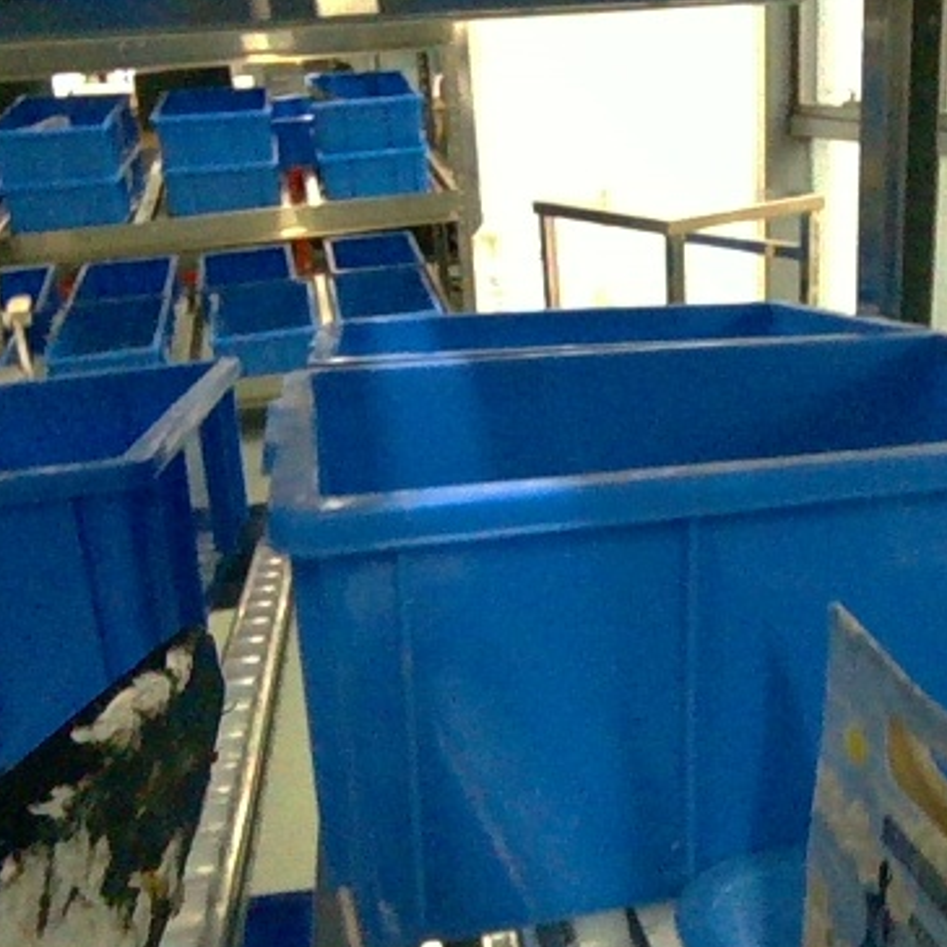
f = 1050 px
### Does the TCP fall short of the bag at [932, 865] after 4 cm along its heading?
yes

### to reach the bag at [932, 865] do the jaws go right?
yes

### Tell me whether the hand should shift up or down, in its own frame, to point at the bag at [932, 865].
down

